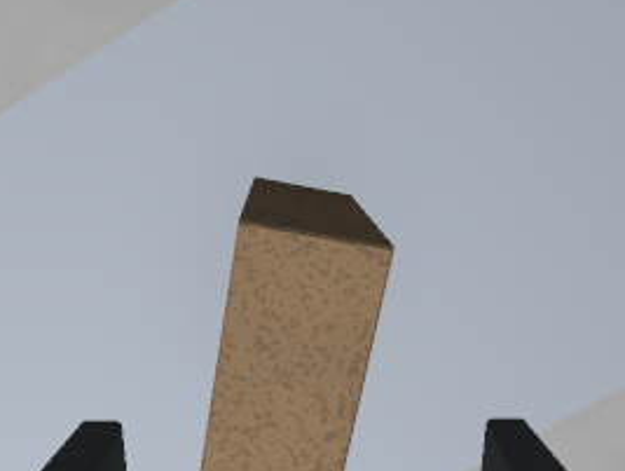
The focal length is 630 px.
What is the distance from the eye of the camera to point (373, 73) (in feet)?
0.748

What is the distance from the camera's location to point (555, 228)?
242 mm

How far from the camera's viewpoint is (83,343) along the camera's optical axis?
24.1 cm

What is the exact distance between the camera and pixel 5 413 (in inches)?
9.63

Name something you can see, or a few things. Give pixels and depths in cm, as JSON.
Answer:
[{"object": "box", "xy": [293, 345], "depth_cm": 14.6}]

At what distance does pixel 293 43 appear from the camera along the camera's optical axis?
225mm

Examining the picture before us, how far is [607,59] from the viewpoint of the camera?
0.758 feet

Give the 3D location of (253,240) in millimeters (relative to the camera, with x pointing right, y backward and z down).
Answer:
(-13, -141, 1)

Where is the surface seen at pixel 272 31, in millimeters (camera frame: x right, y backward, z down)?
(-13, -224, -68)

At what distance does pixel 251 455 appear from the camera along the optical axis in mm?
150

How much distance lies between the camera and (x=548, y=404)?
25.6 cm
